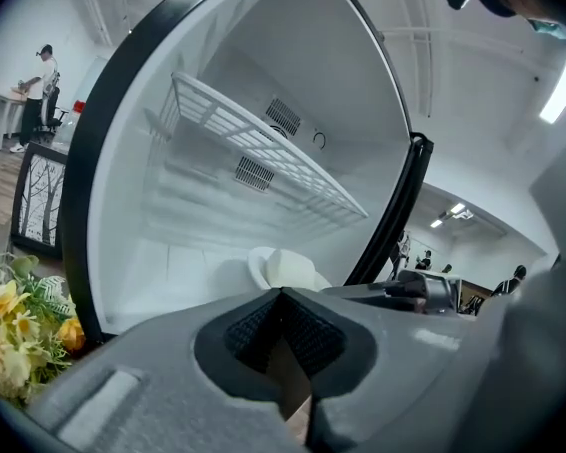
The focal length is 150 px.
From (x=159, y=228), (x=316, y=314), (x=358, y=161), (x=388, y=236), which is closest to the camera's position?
(x=316, y=314)

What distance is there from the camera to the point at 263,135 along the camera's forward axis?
5.00 inches

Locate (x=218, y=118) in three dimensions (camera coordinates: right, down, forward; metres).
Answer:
(-0.064, -0.106, 0.121)

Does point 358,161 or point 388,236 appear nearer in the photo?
point 388,236

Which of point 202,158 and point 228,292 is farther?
point 202,158

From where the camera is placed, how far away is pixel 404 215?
0.265m

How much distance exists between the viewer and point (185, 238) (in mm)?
275

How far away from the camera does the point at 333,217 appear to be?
1.156ft

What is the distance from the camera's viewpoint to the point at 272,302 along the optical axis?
0.098m

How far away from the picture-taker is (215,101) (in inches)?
3.36

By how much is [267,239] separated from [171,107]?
1.155 feet

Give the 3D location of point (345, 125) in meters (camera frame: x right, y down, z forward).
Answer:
(0.151, -0.241, 0.302)

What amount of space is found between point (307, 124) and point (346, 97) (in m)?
0.126

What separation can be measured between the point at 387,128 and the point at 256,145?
0.283 meters

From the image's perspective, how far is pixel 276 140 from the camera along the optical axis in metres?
0.121

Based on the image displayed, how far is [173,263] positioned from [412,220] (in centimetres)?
483.1

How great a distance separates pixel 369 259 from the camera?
0.293 m

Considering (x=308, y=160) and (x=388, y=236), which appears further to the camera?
(x=388, y=236)

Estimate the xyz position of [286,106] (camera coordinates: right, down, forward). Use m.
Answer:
(0.007, -0.267, 0.278)

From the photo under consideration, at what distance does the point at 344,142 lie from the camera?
36.0 centimetres

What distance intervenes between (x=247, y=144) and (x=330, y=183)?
12.2 centimetres

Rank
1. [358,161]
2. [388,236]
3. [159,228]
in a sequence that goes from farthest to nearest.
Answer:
1. [358,161]
2. [388,236]
3. [159,228]

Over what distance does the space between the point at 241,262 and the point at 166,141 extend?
254 mm
